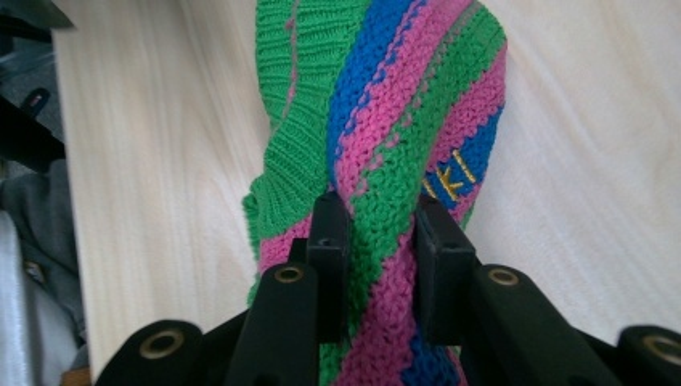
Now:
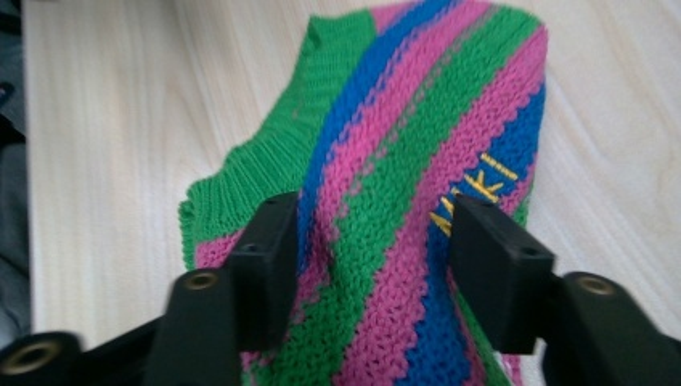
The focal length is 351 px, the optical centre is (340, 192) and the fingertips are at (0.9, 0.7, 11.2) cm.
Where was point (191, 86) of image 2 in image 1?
[205, 100]
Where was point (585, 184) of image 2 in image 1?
[580, 177]
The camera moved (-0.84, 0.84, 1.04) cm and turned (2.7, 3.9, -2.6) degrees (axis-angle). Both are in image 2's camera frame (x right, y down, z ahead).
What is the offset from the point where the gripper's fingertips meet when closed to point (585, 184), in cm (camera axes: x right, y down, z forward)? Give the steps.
Same point in image 1: (580, 177)
Lens distortion: small
Without the rotation = (580, 177) rotated by (-2.7, -3.9, 2.6) degrees = (546, 204)
Shift in x = 546 − 585 = -39 px
Pixels from centre = 546 − 340 = 206 px
Depth = (focal length × move right − pixels from centre × move ahead) ÷ shift = (351 × (-0.84) − 206 × 1.04) ÷ (-39) = (-294.84 − 214.24) ÷ (-39) = -509.08 ÷ (-39) = 13.1 cm
Right of the camera ≈ 9.3 cm
Down from the camera ≈ -0.3 cm
From the fingertips = (right, down, depth) − fingertips = (9.3, -0.3, 13.1) − (0.9, 0.7, 11.2) = (8.4, -1.0, 1.9) cm
Would closing now pinch that exact spot? no
